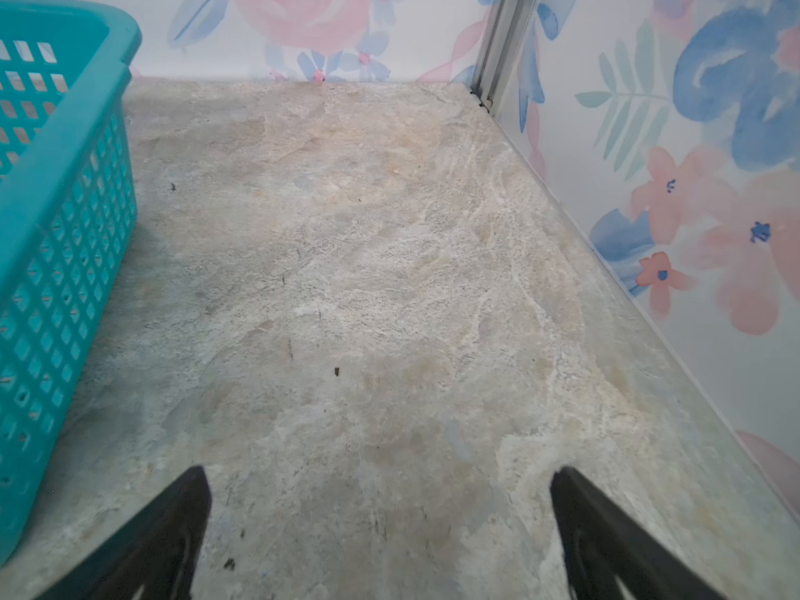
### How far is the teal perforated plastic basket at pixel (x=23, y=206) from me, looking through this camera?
12.1 centimetres

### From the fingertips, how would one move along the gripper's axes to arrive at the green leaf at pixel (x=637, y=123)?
right by 19.9 centimetres, up by 7.0 centimetres and forward by 25.8 centimetres

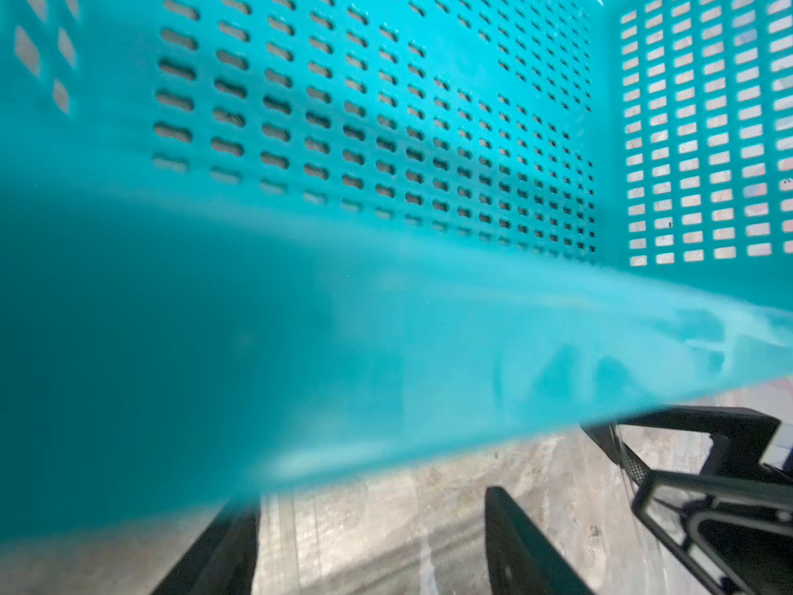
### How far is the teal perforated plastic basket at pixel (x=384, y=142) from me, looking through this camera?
15.1 centimetres

